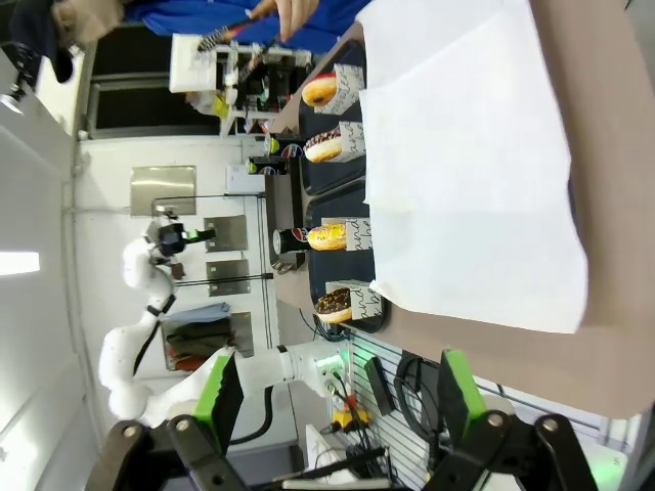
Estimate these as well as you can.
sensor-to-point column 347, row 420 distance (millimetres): 959
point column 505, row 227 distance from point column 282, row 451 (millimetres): 3318
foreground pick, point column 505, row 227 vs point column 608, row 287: point column 608, row 287
